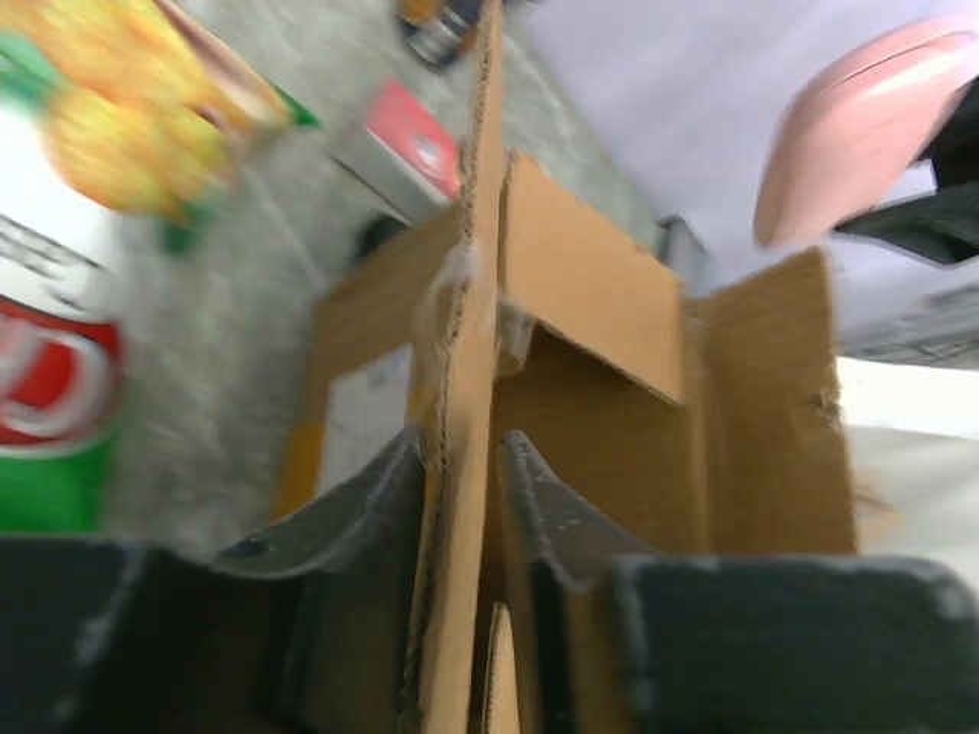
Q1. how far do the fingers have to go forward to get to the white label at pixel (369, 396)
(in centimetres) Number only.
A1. 8.4

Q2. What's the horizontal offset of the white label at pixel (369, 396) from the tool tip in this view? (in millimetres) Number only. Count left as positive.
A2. +49

